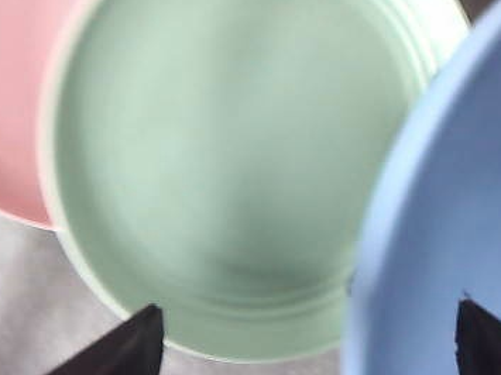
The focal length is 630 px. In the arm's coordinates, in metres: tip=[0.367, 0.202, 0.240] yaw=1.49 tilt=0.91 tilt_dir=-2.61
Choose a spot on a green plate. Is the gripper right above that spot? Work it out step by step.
Green plate: pixel (233, 88)
Going straight down, the gripper lands at: (348, 329)
Gap right in the image ≈ -0.101 m
Gap up in the image ≈ 0.112 m
Image right, in the arm's axes = (cos(yaw), sin(yaw)) = (cos(1.49), sin(1.49)) = (0.081, 0.997)
Image up, in the arm's axes = (-sin(yaw), cos(yaw)) = (-0.997, 0.081)
Move = gap right × image right + gap up × image up = -0.101 × (0.081, 0.997) + 0.112 × (-0.997, 0.081) = (-0.120, -0.092) m
Target = tip + move = (0.367, 0.202) + (-0.120, -0.092) = (0.247, 0.110) m
Length of the move = √((-0.120)² + (-0.092)²) = 0.151 m
Lined up (within 0.02 m)? 0.151 ≥ 0.02, so no
